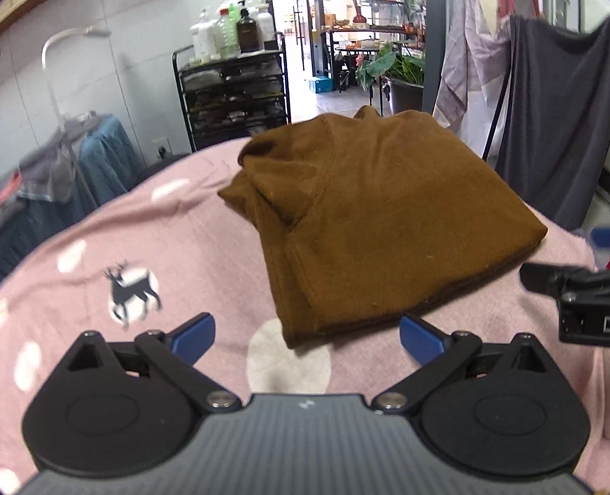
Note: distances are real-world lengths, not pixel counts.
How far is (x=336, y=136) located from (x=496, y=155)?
114.8 cm

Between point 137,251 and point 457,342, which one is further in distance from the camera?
point 137,251

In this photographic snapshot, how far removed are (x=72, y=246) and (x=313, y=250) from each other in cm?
41.2

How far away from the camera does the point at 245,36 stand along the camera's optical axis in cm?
75.1

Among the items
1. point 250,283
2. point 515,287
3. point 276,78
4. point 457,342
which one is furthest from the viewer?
point 276,78

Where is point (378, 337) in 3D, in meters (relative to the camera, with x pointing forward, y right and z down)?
(0.167, 0.045, 0.055)

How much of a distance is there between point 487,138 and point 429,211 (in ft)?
4.356

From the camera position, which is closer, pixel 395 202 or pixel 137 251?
pixel 395 202

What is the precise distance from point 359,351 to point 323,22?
4.375 metres

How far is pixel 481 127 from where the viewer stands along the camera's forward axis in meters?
1.165

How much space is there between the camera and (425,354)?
10.2 centimetres

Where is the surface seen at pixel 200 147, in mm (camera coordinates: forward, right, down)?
(909, -357, -340)

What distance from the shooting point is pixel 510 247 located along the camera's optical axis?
172 mm

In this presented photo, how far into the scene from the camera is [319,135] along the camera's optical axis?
282 millimetres

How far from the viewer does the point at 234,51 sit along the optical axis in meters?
0.771

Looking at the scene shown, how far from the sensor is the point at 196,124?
86.2 cm

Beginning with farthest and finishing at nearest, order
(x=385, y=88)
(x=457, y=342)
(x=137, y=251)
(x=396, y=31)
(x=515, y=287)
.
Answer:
1. (x=396, y=31)
2. (x=385, y=88)
3. (x=137, y=251)
4. (x=515, y=287)
5. (x=457, y=342)

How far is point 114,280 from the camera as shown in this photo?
28.9 centimetres

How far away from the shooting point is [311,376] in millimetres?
167

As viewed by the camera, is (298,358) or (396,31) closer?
(298,358)

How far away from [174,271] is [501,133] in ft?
4.144

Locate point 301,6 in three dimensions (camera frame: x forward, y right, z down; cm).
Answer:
(316.0, -5.1, -353.4)

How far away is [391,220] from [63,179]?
90.6 cm
